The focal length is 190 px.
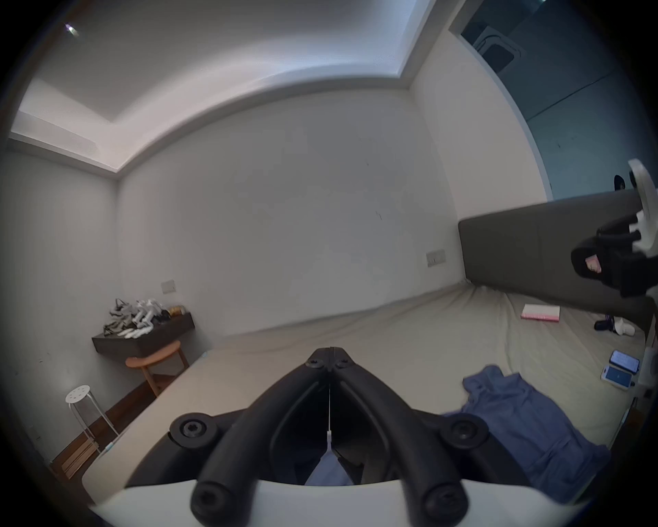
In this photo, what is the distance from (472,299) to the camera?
986mm

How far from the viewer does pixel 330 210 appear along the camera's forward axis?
51.25 inches

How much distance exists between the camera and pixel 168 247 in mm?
1269

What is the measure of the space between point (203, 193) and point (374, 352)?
5.212 ft

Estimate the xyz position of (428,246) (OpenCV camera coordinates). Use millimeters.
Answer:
(747, -136, 1338)

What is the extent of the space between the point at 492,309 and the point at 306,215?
4.203ft

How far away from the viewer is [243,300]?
4.330 ft

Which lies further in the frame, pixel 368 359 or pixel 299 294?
pixel 299 294

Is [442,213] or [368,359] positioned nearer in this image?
[368,359]

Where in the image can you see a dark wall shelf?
(143, 341)

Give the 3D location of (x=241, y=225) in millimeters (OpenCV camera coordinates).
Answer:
(-627, -279, 1287)

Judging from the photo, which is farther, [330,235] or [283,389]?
[330,235]

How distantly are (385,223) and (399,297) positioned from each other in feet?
1.793

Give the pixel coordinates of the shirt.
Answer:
[516,420]

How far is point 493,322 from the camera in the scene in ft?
2.181

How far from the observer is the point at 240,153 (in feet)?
4.107

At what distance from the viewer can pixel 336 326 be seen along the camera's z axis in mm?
1163

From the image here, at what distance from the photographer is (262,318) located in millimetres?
1333

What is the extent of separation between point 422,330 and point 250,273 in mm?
1146
